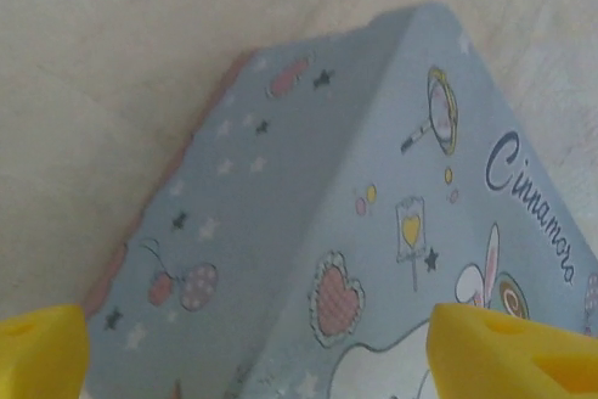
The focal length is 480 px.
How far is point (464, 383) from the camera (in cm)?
7.9
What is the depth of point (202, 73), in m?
0.164
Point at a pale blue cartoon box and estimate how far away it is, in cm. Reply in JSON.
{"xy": [361, 184], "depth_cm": 10.2}
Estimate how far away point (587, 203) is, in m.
0.401
